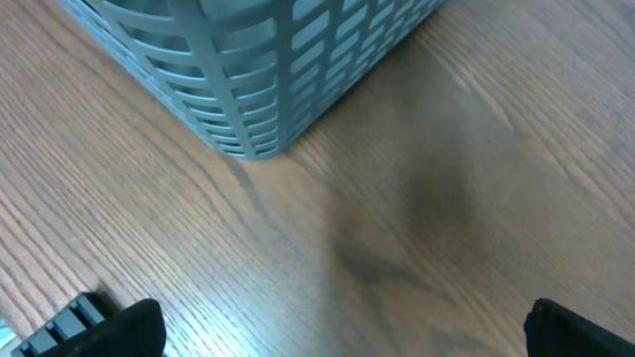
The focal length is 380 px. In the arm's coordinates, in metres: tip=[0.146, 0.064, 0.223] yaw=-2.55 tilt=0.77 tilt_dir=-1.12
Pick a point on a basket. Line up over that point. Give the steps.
Basket: at (246, 52)
Where the gripper would land: (304, 313)
Offset right in the image ≈ -0.037 m
Offset up in the image ≈ 0.105 m
Image right, in the arm's axes = (cos(yaw), sin(yaw)) = (cos(-2.55), sin(-2.55)) = (-0.830, -0.558)
Image up, in the arm's axes = (-sin(yaw), cos(yaw)) = (0.558, -0.830)
Move = offset right × image right + offset up × image up = -0.037 × (-0.830, -0.558) + 0.105 × (0.558, -0.830) = (0.089, -0.067) m
Goal = tip + move = (0.146, 0.064) + (0.089, -0.067) = (0.235, -0.003) m
Distance to move = √(0.089² + (-0.067)²) = 0.111 m
Already lined up (within 0.02 m)? 0.111 ≥ 0.02, so no
